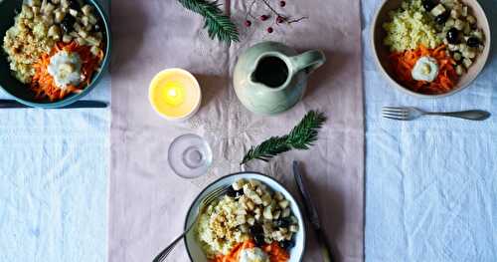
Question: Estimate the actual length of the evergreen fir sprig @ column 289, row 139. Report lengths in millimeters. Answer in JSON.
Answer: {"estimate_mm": 163}

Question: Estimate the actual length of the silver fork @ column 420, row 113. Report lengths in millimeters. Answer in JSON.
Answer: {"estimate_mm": 188}

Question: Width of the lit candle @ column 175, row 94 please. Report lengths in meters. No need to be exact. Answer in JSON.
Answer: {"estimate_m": 0.09}

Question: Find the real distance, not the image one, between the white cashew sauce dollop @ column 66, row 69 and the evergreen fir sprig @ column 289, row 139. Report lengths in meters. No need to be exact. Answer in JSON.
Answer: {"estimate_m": 0.39}

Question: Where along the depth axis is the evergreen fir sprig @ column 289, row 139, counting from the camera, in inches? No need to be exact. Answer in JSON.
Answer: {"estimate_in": 54}

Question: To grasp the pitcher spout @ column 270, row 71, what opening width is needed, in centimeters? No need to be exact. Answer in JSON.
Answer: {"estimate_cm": 6}

